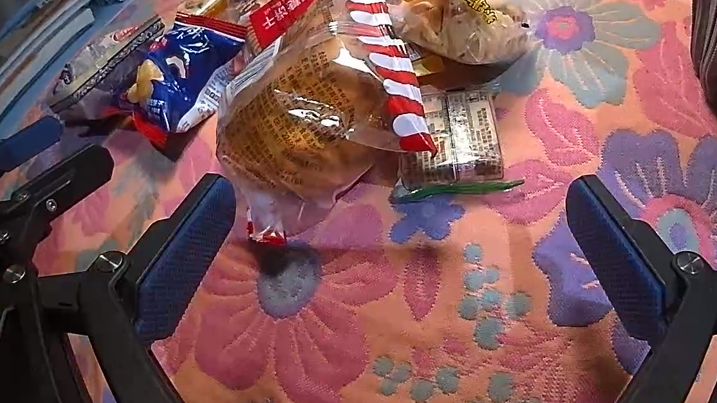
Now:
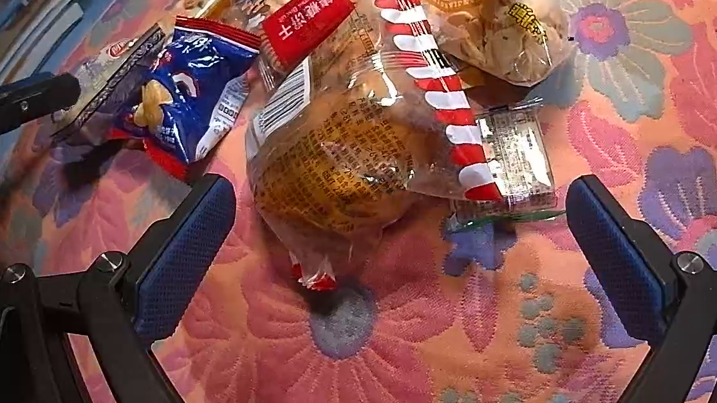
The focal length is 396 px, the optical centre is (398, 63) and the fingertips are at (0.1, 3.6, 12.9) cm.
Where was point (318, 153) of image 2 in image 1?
[271, 102]
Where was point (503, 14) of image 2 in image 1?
[458, 0]
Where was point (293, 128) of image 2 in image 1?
[256, 86]
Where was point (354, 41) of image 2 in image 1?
[316, 15]
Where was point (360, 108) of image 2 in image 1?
[310, 63]
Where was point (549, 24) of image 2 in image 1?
[506, 13]
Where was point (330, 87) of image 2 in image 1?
[290, 51]
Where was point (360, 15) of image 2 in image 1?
out of view
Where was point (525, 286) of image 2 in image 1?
[470, 257]
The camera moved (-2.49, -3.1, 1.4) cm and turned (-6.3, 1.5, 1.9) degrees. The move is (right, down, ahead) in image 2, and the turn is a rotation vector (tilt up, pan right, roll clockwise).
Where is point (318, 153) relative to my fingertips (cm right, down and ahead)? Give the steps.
Match in image 1: (271, 102)
Lens distortion: small
With the camera's turn undone = (271, 102) rotated by (6.3, -1.5, -1.9) degrees = (261, 63)
Shift in y = 63 - 153 = -90 px
Pixels from centre = 63 - 63 = 0 px
Depth = (focal length · move down - pixels from centre · move ahead) / shift = (396 · (-3.1) - 0 · 1.4) / (-90) = (-1227.6 - 0) / (-90) = -1227.6 / (-90) = 13.6 cm
Right of the camera ≈ -2.9 cm
Down from the camera ≈ 3.2 cm
Offset = (right, down, depth) - fingertips = (-2.9, 3.2, 13.6) - (0.1, 3.6, 12.9) = (-3.0, -0.4, 0.7) cm
Between the fingers? maybe
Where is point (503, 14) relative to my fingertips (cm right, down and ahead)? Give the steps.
Match in image 1: (458, 0)
Lens distortion: small
With the camera's turn undone = (458, 0) rotated by (6.3, -1.5, -1.9) degrees = (446, -47)
Shift in y = -47 - 14 = -61 px
Pixels from centre = -47 - 63 = -110 px
Depth = (focal length · move down - pixels from centre · move ahead) / shift = (396 · (-3.1) - (-110) · 1.4) / (-61) = (-1227.6 - (-154)) / (-61) = -1073.6 / (-61) = 17.6 cm
Right of the camera ≈ 4.9 cm
Down from the camera ≈ -2.3 cm
Offset = (right, down, depth) - fingertips = (4.9, -2.3, 17.6) - (0.1, 3.6, 12.9) = (4.8, -5.9, 4.7) cm
Between the fingers? no
